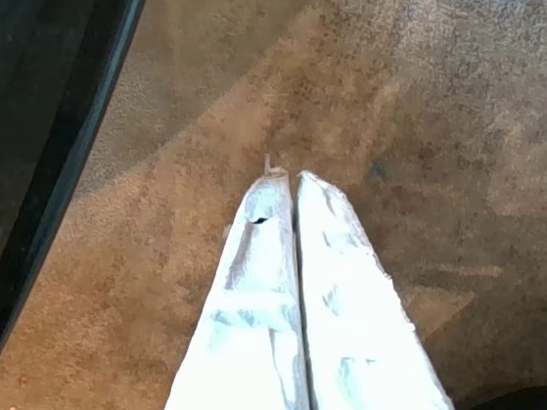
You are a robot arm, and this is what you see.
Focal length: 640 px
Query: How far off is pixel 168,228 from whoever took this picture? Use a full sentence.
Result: Seen from the camera, pixel 168,228 lies at a depth of 56.0cm.
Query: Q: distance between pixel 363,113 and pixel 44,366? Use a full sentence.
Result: Measured in 3D, the distance from pixel 363,113 to pixel 44,366 is 37.1cm.
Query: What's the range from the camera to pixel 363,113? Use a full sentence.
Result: Seen from the camera, pixel 363,113 lies at a depth of 55.3cm.
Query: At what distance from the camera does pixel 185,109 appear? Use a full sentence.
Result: From the lens, pixel 185,109 is about 54.5cm away.
